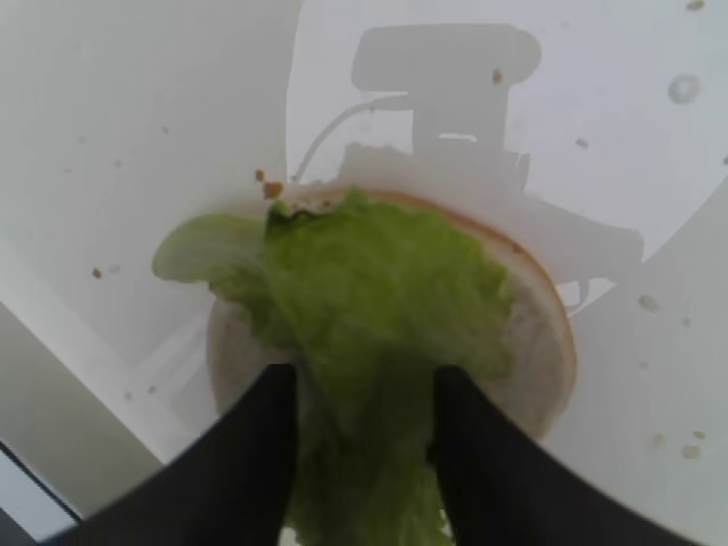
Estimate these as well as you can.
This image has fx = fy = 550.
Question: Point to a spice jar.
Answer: This image doesn't seem to have a spice jar in it.

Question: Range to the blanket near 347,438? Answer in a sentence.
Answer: This photo doesn't show any blanket.

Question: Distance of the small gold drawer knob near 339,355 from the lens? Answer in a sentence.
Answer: This photo doesn't show any small gold drawer knob.

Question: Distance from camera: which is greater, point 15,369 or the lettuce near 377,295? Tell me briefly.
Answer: Point 15,369.

